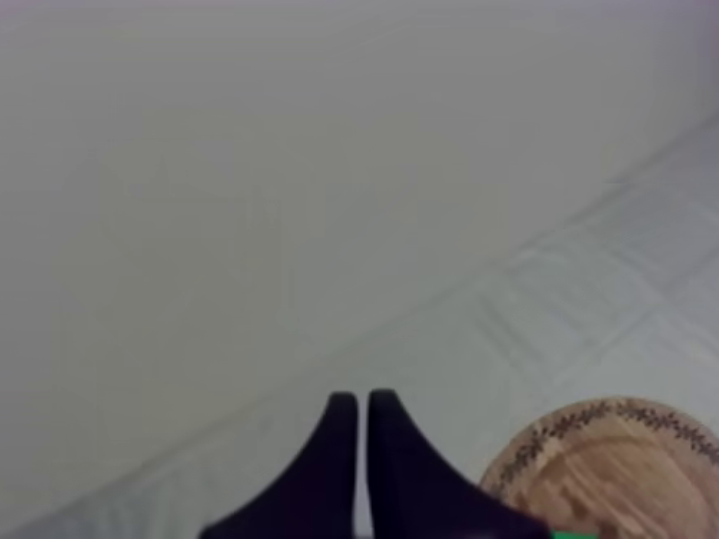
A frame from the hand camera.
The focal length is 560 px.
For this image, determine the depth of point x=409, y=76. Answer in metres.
It's 0.59 m away.
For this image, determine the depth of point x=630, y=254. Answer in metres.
It's 0.80 m away.
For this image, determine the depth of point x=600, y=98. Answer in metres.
It's 0.77 m away.
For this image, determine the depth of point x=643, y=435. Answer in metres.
It's 0.58 m away.
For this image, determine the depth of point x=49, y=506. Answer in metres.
It's 0.61 m away.
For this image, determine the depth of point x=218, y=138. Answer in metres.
It's 0.52 m away.
